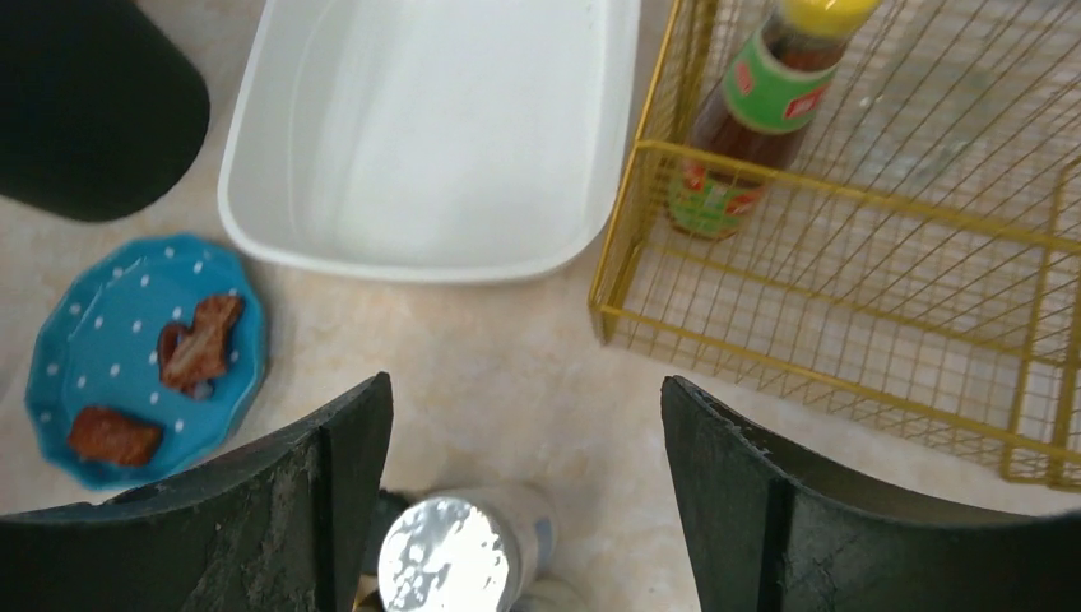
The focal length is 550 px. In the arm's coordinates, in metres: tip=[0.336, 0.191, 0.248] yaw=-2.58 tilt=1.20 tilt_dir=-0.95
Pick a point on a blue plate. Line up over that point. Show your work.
Blue plate: pixel (140, 292)
Spot straight below the gripper: (588, 452)
Error right in the image ≈ -0.360 m
Error up in the image ≈ 0.128 m
Image right, in the arm's axes = (cos(yaw), sin(yaw)) = (cos(-2.58), sin(-2.58)) = (-0.846, -0.533)
Image up, in the arm's axes = (-sin(yaw), cos(yaw)) = (0.533, -0.846)
Move = error right × image right + error up × image up = -0.360 × (-0.846, -0.533) + 0.128 × (0.533, -0.846) = (0.373, 0.084) m
Target = tip + move = (0.336, 0.191) + (0.373, 0.084) = (0.709, 0.275) m
Distance to move = √(0.373² + 0.084²) = 0.382 m
Already lined up (within 0.02 m)? 0.382 ≥ 0.02, so no
